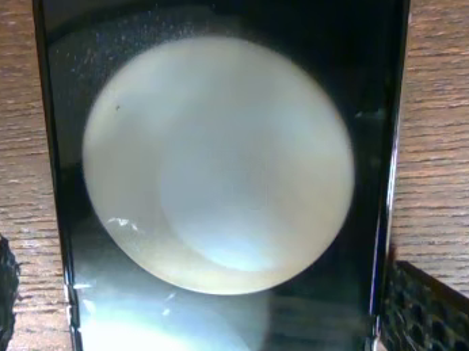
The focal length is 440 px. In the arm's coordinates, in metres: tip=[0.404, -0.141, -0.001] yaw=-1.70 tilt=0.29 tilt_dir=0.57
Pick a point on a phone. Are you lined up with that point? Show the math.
Phone: at (221, 29)
Going straight down, the gripper lands at: (202, 276)
Error right in the image ≈ 0.003 m
Error up in the image ≈ 0.054 m
Image right, in the arm's axes = (cos(yaw), sin(yaw)) = (cos(-1.70), sin(-1.70)) = (-0.129, -0.992)
Image up, in the arm's axes = (-sin(yaw), cos(yaw)) = (0.992, -0.129)
Move = error right × image right + error up × image up = 0.003 × (-0.129, -0.992) + 0.054 × (0.992, -0.129) = (0.053, -0.010) m
Target = tip + move = (0.404, -0.141) + (0.053, -0.010) = (0.457, -0.151) m
Distance to move = √(0.053² + (-0.010)²) = 0.054 m
Lined up (within 0.02 m)? 0.054 ≥ 0.02, so no
